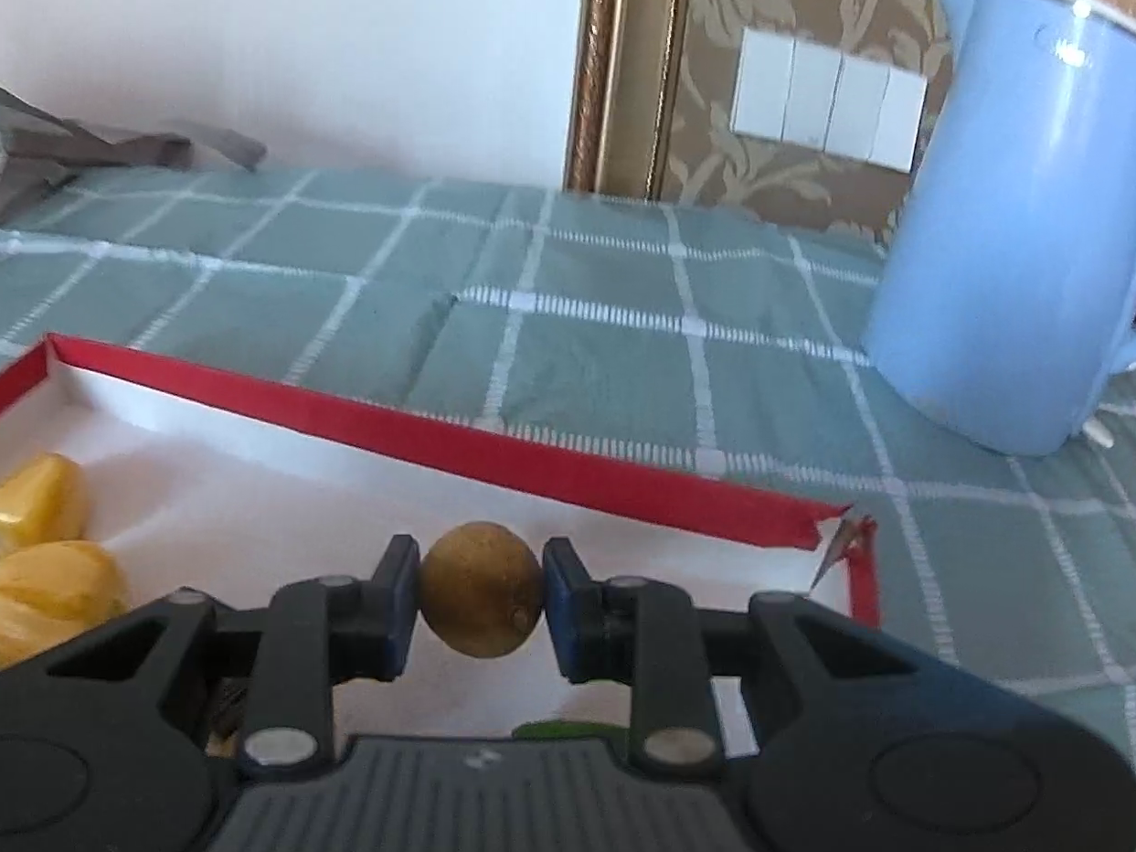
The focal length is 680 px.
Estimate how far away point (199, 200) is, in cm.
45.6
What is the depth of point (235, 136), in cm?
49.3
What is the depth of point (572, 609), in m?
0.101
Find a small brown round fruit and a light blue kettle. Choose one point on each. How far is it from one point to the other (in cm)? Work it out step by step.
Small brown round fruit: pixel (479, 572), depth: about 12.4 cm
Light blue kettle: pixel (1012, 287), depth: about 24.9 cm
Difference across the image: about 26.6 cm
Depth difference = 24.9 - 12.4 = 12.5 cm
Distance = sqrt(difference across the image^2 + depth difference^2) = sqrt(26.6^2 + 12.5^2) = 29.4 cm
